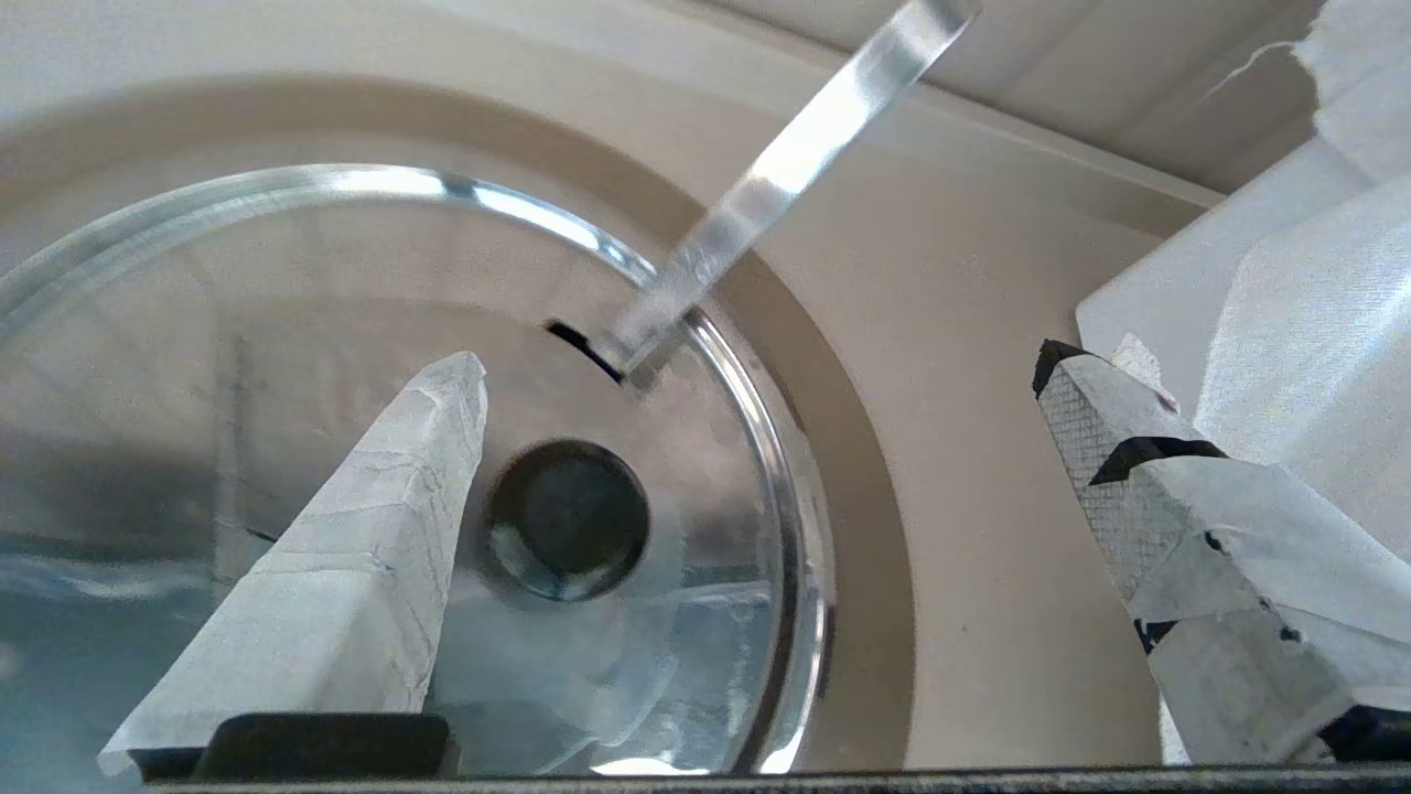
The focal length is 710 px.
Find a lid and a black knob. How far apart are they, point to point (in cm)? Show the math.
Lid: at (276, 288), depth ≈ 20.1 cm
Black knob: at (568, 518), depth ≈ 20.2 cm
Gap across the image ≈ 10.6 cm
Depth gap = 20.2 − 20.1 = 0.1 cm
Distance = √(gap across the image² + depth gap²) = √(10.6² + 0.1²) = 10.6 cm
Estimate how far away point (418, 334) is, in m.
0.212
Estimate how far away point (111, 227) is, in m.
0.185
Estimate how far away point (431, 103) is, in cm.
24.3
